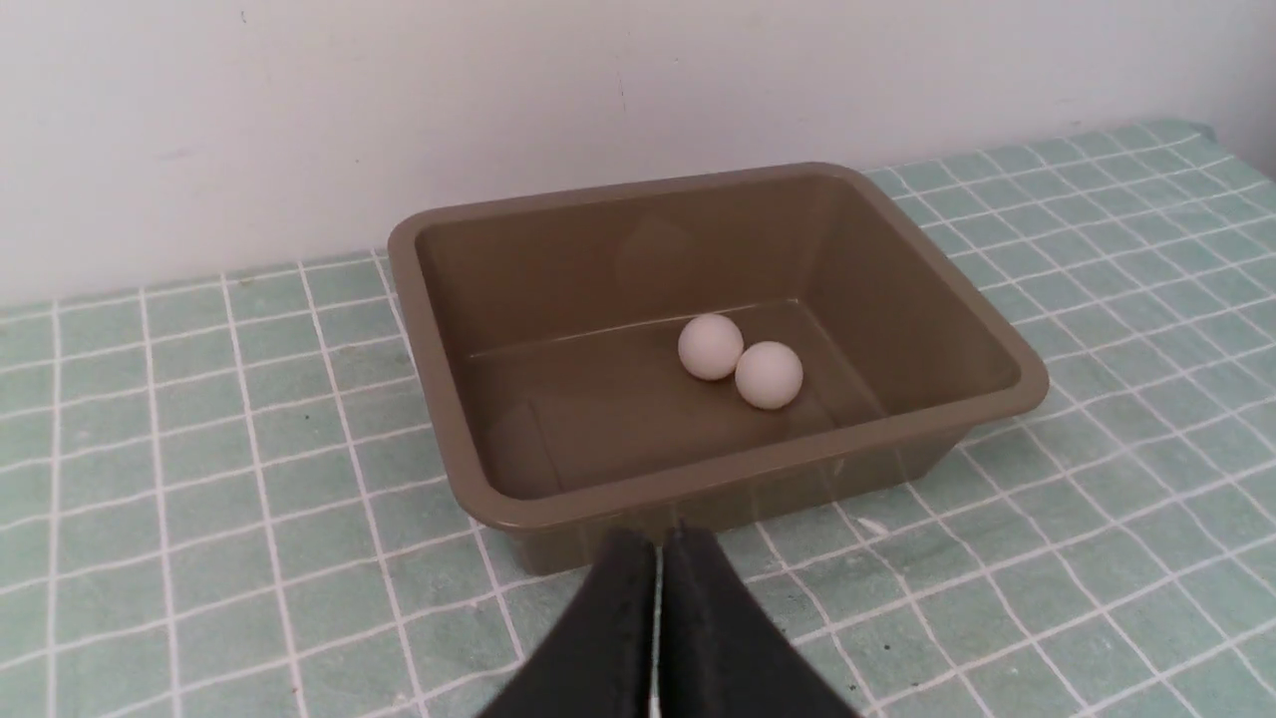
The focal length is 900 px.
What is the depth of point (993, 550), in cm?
48.2
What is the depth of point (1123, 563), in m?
0.49
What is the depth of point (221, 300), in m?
0.57
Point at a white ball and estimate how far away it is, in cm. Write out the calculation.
Pixel: (711, 340)
Opposite edges: (695, 376), (723, 316)
Span in pixels = √((723 - 695)² + (376 - 316)²) = 66 px
True span ≈ 4.1 cm
Distance = focal length × true span / span in pixels = 900 × 4.1 / 66 = 55.9 cm
